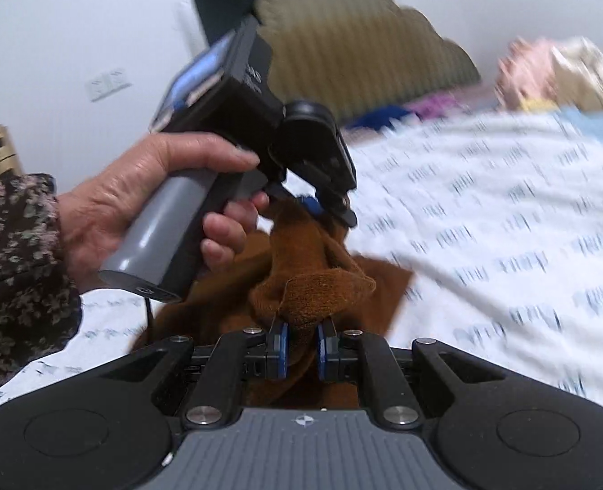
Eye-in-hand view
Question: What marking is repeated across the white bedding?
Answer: Rows of dark, handwriting-like marks

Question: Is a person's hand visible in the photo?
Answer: Yes

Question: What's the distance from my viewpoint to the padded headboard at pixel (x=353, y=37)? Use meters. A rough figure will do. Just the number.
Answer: 1.42

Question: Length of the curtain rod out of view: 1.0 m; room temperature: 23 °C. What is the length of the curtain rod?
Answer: 1.0 m

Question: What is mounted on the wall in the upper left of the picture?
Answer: A white switch or socket plate

